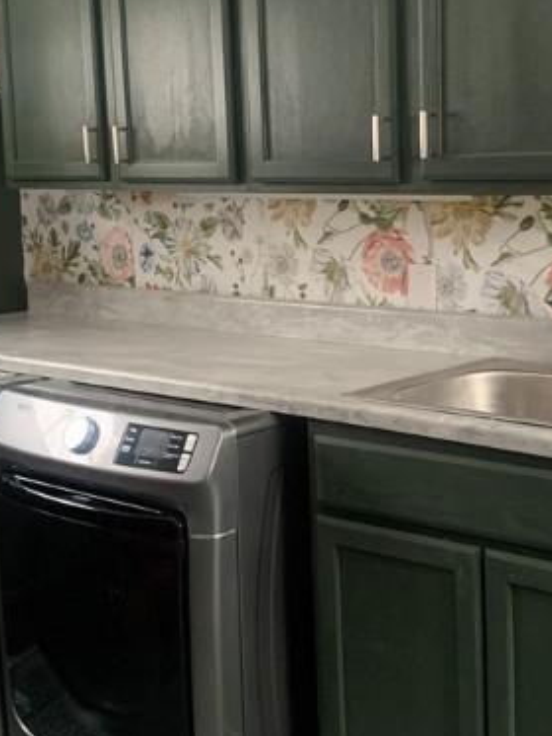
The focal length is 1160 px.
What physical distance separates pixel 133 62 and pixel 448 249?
880 millimetres

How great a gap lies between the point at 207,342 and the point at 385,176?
2.53 ft

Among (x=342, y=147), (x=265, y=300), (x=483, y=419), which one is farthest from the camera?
(x=265, y=300)

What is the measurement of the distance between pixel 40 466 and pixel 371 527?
0.69 metres

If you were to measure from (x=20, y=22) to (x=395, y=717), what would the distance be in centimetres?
199

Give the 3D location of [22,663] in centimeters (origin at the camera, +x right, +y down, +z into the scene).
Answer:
(-52, 61, 247)

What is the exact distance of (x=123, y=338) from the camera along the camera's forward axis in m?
3.00

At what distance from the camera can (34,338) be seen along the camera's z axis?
301 centimetres

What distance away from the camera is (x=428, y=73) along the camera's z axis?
2.18 m

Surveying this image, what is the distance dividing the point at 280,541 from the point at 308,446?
184 mm

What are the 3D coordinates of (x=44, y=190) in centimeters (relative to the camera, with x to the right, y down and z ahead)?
(-68, -52, 341)

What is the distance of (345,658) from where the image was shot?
2143mm

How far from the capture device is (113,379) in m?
2.45

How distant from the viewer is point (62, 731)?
239 centimetres

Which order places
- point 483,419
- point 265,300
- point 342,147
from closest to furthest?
point 483,419 → point 342,147 → point 265,300

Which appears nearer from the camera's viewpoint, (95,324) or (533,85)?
(533,85)

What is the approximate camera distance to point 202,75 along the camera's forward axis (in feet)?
8.53

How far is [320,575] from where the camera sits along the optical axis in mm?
2148

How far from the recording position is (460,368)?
7.84ft

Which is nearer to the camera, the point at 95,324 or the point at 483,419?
the point at 483,419

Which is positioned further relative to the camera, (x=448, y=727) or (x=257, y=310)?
(x=257, y=310)

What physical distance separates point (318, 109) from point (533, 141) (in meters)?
0.52

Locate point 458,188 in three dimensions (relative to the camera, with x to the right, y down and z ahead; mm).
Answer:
(350, -345, 2191)
